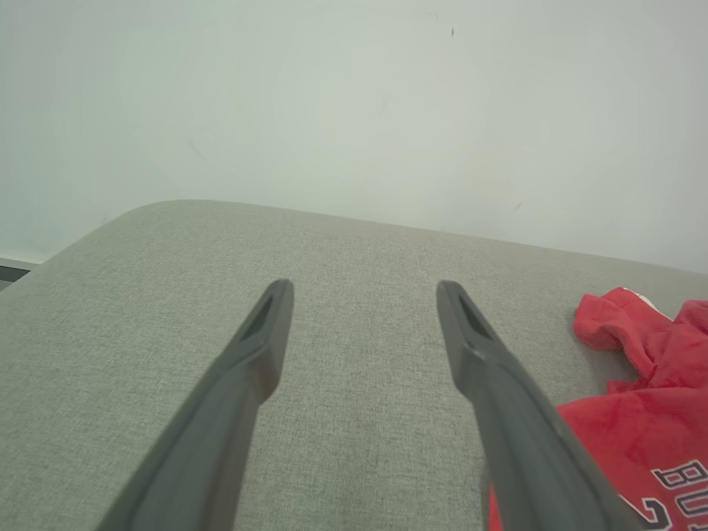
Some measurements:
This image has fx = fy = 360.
Q1. Depth estimate for the spot at pixel (284, 291), please. [millimetres]
A1. 102 mm

Q2. Say the depth of the spot at pixel (227, 129). [millimetres]
A2. 625 mm

Q3. Compare the depth of the spot at pixel (464, 276) and the spot at pixel (501, 94); which is closer to the camera?
A3. the spot at pixel (464, 276)

Q4. distance the spot at pixel (284, 291) and the spot at pixel (242, 116)
[millimetres]
A4. 600 mm

Q5. For this image, determine the depth of the spot at pixel (668, 192). [millimetres]
A5. 623 mm

Q6. Depth check: is the spot at pixel (242, 116) in front of the spot at pixel (528, 453) from the camera's point of view? Yes or no?
A6. no

Q7. What's the length of the vector from the spot at pixel (668, 192) to the spot at pixel (464, 276) (millimetres)?
A7. 534 mm

Q8. The spot at pixel (501, 94) from the spot at pixel (227, 129), distance (millimetres)?
A8. 457 mm

